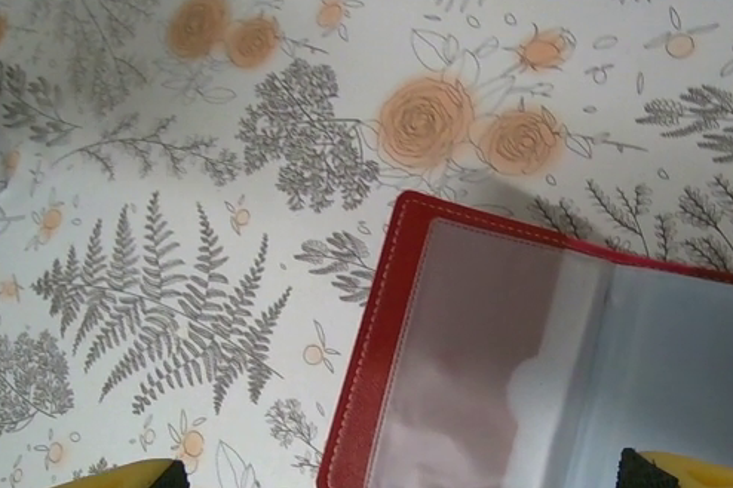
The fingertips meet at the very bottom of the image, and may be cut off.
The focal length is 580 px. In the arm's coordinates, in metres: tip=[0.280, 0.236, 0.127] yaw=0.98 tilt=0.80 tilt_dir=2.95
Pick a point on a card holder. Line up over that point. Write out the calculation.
Card holder: pixel (572, 380)
Spot straight below the gripper: (522, 456)
Error right in the picture ≈ 0.017 m
Error up in the picture ≈ 0.023 m
Picture right, in the arm's axes = (cos(yaw), sin(yaw)) = (cos(0.98), sin(0.98)) = (0.557, 0.830)
Picture up, in the arm's axes = (-sin(yaw), cos(yaw)) = (-0.830, 0.557)
Move = error right × picture right + error up × picture up = 0.017 × (0.557, 0.830) + 0.023 × (-0.830, 0.557) = (-0.010, 0.027) m
Goal = tip + move = (0.280, 0.236) + (-0.010, 0.027) = (0.270, 0.263) m
Distance to move = √((-0.010)² + 0.027²) = 0.029 m
Lined up already (within 0.02 m)? 0.029 ≥ 0.02, so no
